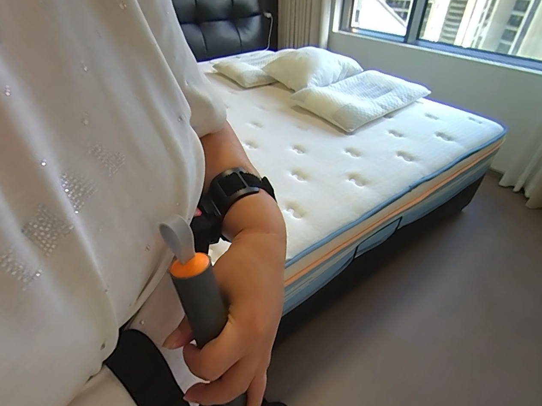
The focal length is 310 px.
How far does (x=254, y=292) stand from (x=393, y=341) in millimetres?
1399

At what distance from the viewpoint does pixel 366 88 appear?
5.626ft

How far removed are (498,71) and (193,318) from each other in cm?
246.0

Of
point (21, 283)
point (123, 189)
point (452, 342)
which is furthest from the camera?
point (452, 342)

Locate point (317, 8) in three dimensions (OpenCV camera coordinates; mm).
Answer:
(380, -1577, 2494)

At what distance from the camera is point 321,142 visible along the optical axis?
1328 mm

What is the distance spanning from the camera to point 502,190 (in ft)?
6.330

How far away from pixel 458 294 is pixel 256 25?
2449mm

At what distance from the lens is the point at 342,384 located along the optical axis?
125.4 cm

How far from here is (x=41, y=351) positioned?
13.9 centimetres

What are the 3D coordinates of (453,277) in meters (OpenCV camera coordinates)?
(0.969, 0.396, 1.591)

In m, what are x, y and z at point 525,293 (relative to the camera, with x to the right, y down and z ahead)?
(1.247, 0.443, 1.457)

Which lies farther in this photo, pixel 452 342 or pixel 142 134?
pixel 452 342

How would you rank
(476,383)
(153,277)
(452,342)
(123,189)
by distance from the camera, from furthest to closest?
(452,342)
(476,383)
(153,277)
(123,189)

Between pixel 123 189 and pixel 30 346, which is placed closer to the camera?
pixel 30 346

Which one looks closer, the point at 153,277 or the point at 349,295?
the point at 153,277

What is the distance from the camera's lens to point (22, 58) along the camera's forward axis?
142 mm

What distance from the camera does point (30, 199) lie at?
0.142m

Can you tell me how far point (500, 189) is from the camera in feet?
6.355

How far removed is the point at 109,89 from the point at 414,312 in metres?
1.665

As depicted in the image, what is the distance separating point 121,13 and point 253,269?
17.9 cm

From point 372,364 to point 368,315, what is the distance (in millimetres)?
220

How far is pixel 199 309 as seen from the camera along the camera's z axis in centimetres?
20.7
